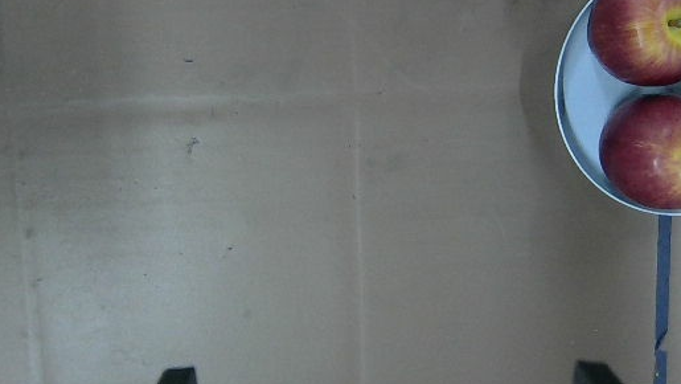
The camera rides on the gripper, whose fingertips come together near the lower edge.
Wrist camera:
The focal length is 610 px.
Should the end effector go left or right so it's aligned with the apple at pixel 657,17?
right
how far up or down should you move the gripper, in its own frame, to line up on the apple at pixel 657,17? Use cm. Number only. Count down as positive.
-12
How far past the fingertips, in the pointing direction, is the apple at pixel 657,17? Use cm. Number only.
22
